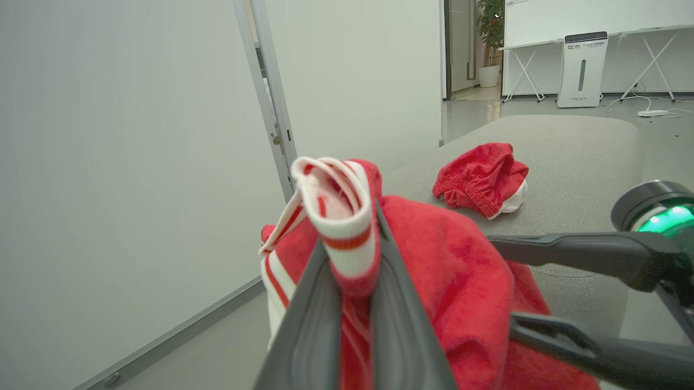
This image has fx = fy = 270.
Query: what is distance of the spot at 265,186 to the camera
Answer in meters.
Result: 0.81m.
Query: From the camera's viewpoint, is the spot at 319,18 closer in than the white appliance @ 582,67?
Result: Yep.
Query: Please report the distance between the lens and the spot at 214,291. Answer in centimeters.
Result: 76cm.
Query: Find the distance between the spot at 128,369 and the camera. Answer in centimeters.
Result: 67cm.
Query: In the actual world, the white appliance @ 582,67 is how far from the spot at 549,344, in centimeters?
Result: 353cm.
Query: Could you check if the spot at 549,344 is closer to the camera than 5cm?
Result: Nope.
